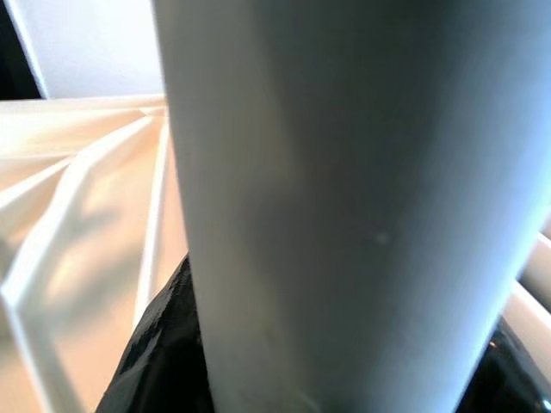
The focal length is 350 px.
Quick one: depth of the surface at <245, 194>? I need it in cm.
Approximately 4.9 cm.
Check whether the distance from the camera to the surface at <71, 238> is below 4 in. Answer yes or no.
No.
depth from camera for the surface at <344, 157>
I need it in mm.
Approximately 43 mm.
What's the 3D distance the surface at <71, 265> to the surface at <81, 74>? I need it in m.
Approximately 0.309 m.
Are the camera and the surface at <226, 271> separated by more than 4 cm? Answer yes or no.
Yes.
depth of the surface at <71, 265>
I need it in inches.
Approximately 8.2 in.
